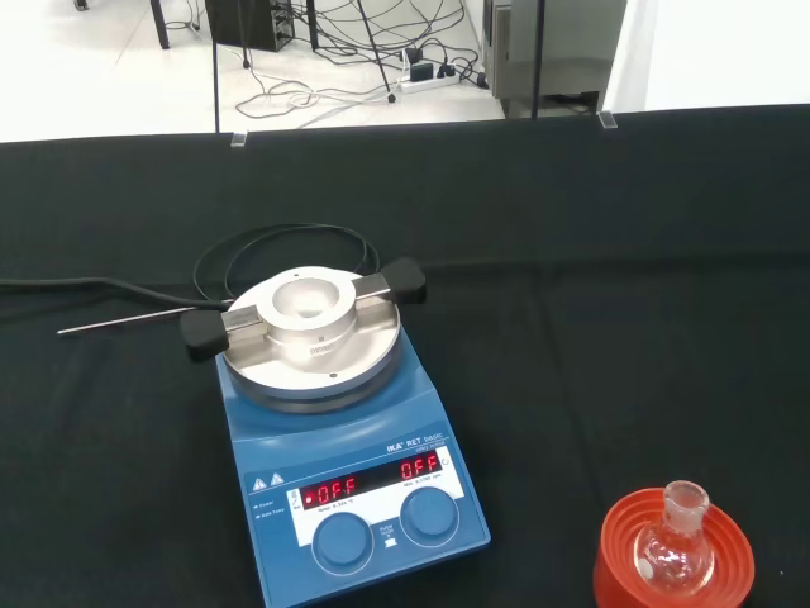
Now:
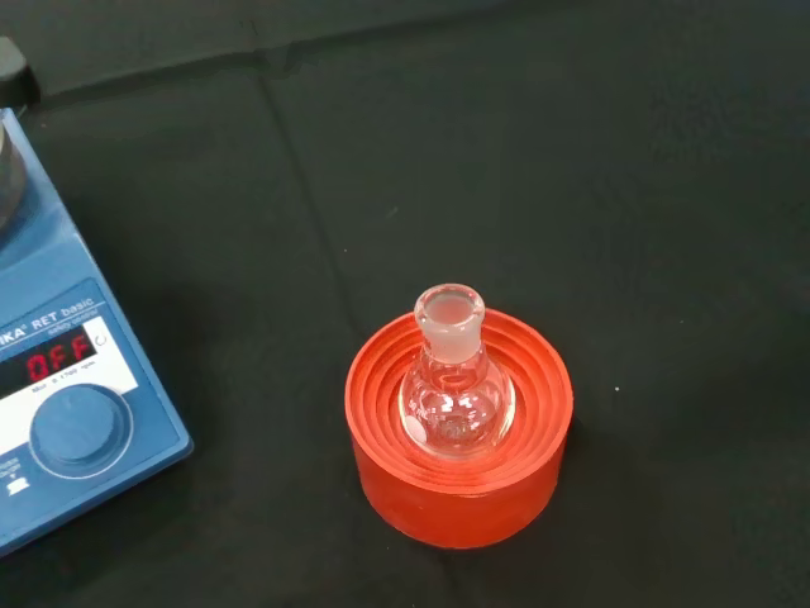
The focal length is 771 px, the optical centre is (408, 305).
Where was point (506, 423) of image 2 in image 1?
[705, 579]
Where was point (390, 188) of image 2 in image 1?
[625, 388]
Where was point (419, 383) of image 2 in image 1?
[653, 538]
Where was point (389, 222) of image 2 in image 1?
[623, 414]
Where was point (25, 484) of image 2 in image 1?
[394, 542]
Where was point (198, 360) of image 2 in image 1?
[487, 485]
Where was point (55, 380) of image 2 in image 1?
[417, 481]
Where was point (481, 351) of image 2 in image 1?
[700, 529]
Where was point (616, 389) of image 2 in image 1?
[781, 573]
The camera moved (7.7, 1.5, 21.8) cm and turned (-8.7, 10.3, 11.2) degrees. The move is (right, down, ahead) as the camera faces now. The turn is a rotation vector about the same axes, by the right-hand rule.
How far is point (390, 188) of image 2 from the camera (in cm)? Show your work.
Match in image 1: (625, 388)
Lens distortion: small
With the camera's turn undone = (625, 388) rotated by (8.7, -10.3, -11.2) degrees = (482, 241)
Parallax in x = 482 - 390 = 92 px
Pixels from centre = 482 - 408 = 74 px
Depth = (focal length · move right - pixels from centre · move ahead) / parallax = (771 · 7.7 - 74 · 21.8) / 92 = (5936.7 - 1613.2) / 92 = 4323.5 / 92 = 47.0 cm
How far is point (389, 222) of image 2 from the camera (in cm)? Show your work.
Match in image 1: (623, 414)
Lens distortion: small
With the camera's turn undone = (623, 414) rotated by (8.7, -10.3, -11.2) degrees = (484, 266)
Parallax in x = 484 - 389 = 95 px
Pixels from centre = 484 - 408 = 76 px
Depth = (focal length · move right - pixels from centre · move ahead) / parallax = (771 · 7.7 - 76 · 21.8) / 95 = (5936.7 - 1656.8) / 95 = 4279.9 / 95 = 45.1 cm
